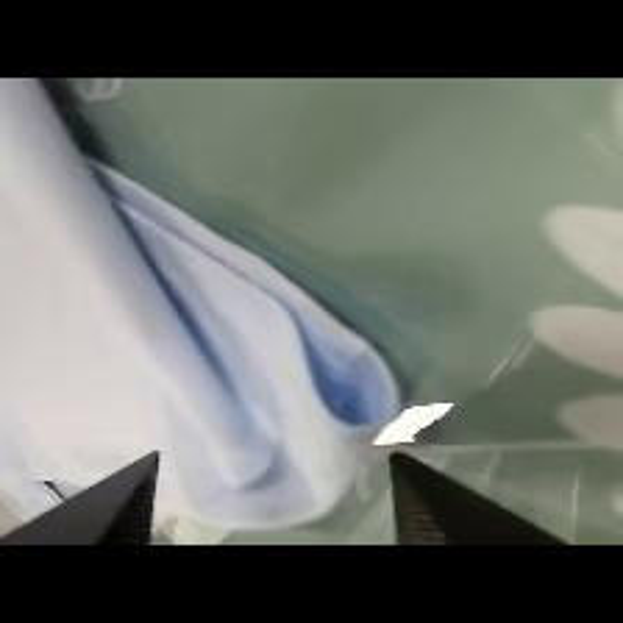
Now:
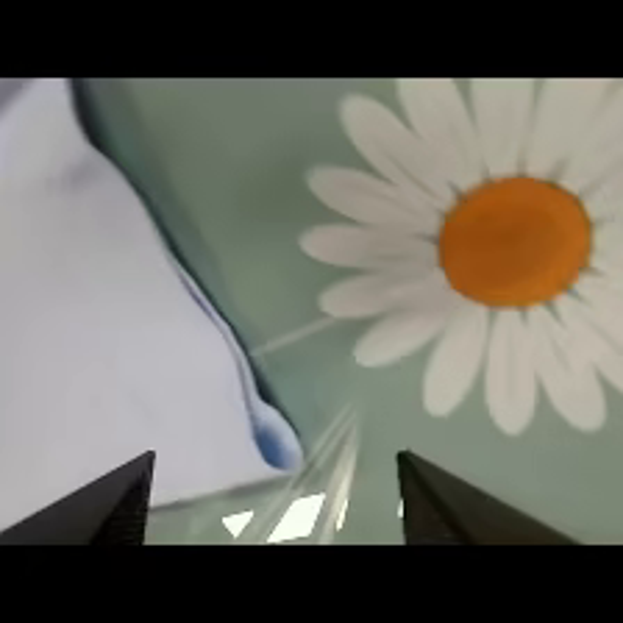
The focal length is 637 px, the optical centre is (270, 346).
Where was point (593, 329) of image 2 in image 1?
out of view
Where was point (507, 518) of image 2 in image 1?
on the gripper
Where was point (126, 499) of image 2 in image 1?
on the gripper
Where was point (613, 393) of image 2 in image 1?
out of view
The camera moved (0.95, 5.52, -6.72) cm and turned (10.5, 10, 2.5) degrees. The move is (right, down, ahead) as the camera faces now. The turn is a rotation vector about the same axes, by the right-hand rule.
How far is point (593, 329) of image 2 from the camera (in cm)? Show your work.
In image 1: out of view, so can't triangulate
Depth ≈ 18.1 cm
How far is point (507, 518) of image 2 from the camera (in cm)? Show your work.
In image 1: it moves with the camera, so can't triangulate
Depth ≈ 14.5 cm
